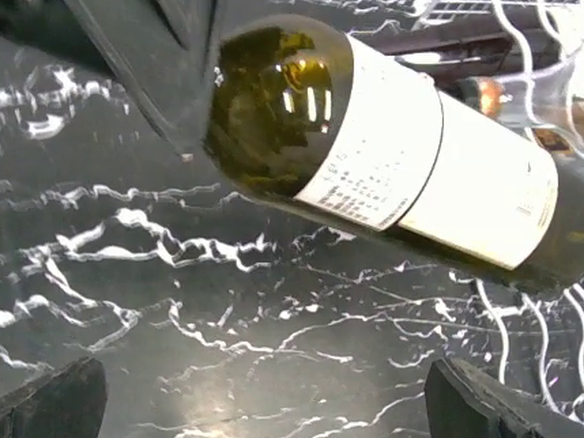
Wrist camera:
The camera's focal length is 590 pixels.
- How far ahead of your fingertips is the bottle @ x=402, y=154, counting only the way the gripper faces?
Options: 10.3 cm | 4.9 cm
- 10.3 cm
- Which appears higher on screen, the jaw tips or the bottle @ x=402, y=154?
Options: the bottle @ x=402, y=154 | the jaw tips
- the bottle @ x=402, y=154
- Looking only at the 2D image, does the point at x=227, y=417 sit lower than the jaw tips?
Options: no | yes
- yes
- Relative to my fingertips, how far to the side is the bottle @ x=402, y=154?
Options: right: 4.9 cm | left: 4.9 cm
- right: 4.9 cm
